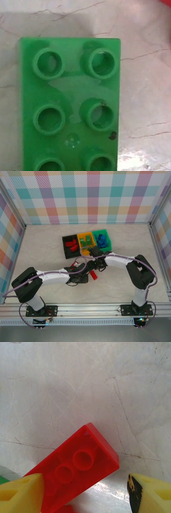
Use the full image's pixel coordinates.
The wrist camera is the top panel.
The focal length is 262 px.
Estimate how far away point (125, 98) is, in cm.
10.5
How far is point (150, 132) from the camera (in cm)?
10.9
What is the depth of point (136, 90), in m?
0.11
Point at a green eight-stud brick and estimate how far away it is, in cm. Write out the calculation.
Position in the image: (69, 138)
Edge pixels: (22, 137), (118, 137)
Span in the image = 118 - 22 = 96 px
True span ≈ 3.0 cm
Depth = focal length × true span / span in the image = 262 × 3.0 / 96 = 8.2 cm
